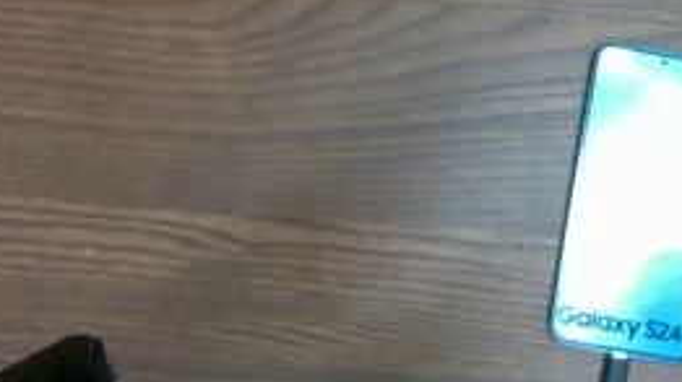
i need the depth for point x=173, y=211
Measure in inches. around 18.0 inches
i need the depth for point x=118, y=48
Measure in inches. around 18.4 inches
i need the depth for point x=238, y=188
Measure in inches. around 17.9 inches
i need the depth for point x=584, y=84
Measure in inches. around 17.2 inches
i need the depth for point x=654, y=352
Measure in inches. around 16.4 inches
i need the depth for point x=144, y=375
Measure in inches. around 17.8 inches
